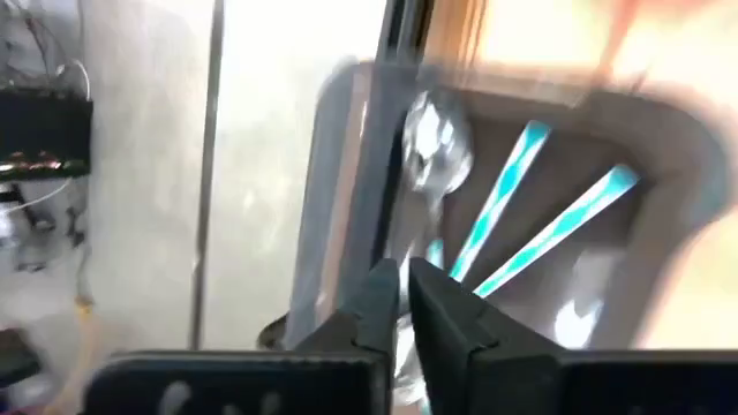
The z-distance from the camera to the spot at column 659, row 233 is 16.4 centimeters.
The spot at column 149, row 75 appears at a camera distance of 175.7 centimeters.
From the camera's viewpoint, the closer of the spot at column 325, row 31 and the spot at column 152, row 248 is the spot at column 325, row 31.
